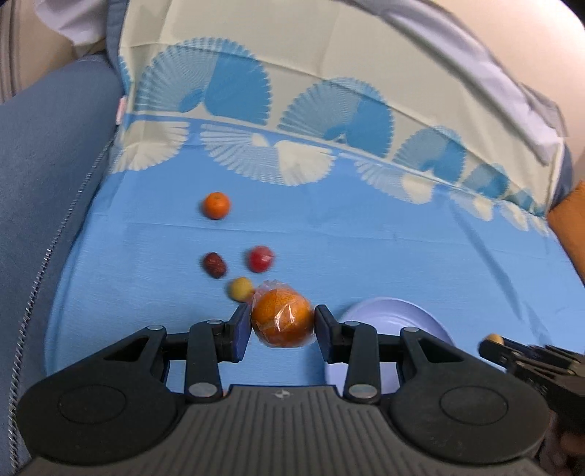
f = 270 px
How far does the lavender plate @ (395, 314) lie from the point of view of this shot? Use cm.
Around 33.0 cm.
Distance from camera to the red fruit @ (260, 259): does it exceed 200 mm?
Yep
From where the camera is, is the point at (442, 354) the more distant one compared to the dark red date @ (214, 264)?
Nope
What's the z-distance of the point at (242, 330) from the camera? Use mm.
Depth: 117 mm.
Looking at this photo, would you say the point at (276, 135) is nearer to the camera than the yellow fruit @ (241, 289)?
Nope
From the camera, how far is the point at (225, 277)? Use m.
Estimated at 0.318 m.
